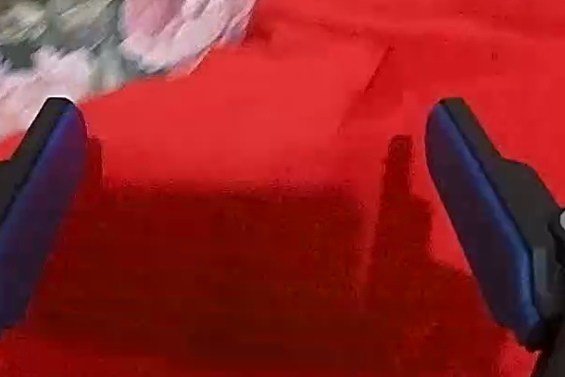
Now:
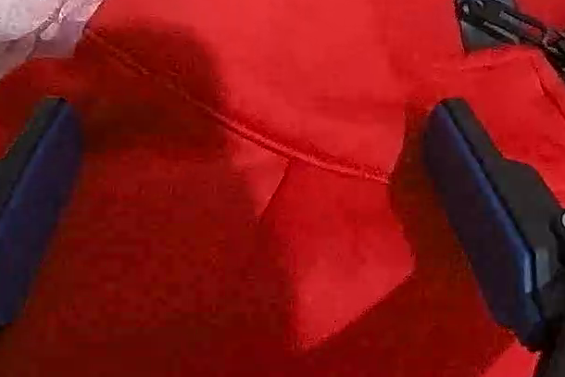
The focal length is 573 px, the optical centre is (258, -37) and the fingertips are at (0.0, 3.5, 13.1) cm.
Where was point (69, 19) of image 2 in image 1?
[235, 30]
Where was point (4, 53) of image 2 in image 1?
[194, 59]
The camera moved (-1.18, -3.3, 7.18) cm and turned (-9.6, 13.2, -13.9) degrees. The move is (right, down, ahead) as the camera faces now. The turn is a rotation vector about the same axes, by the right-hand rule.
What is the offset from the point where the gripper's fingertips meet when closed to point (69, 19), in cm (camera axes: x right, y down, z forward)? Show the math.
In image 1: (235, 30)
Lens distortion: small
Without the rotation = (235, 30) rotated by (9.6, -13.2, 13.9) degrees = (96, -89)
Parallax in y = -89 − 19 = -108 px
Pixels from centre = -89 − (-37) = -52 px
Depth = (focal length × move down − pixels from centre × move ahead) ÷ parallax = (573 × (-3.3) − (-52) × 7.18) ÷ (-108) = (-1890.9 − (-373.36)) ÷ (-108) = -1517.54 ÷ (-108) = 14.1 cm
Right of the camera ≈ -4.9 cm
Down from the camera ≈ 1.5 cm
Offset = (right, down, depth) − fingertips = (-4.9, 1.5, 14.1) − (0.0, 3.5, 13.1) = (-4.9, -2.0, 1.0) cm
Would closing now pinch that exact spot? no
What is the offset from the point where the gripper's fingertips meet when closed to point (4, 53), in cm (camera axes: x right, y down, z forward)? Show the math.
In image 1: (194, 59)
Lens distortion: noticeable, but triangulation still works here
Without the rotation = (194, 59) rotated by (9.6, -13.2, 13.9) degrees = (46, -70)
Parallax in y = -70 − 53 = -123 px
Pixels from centre = -70 − (-37) = -33 px
Depth = (focal length × move down − pixels from centre × move ahead) ÷ parallax = (573 × (-3.3) − (-33) × 7.18) ÷ (-123) = (-1890.9 − (-236.94)) ÷ (-123) = -1653.96 ÷ (-123) = 13.4 cm
Right of the camera ≈ -6.5 cm
Down from the camera ≈ 2.3 cm
Offset = (right, down, depth) − fingertips = (-6.5, 2.3, 13.4) − (0.0, 3.5, 13.1) = (-6.5, -1.2, 0.3) cm
Would closing now pinch that exact spot? no
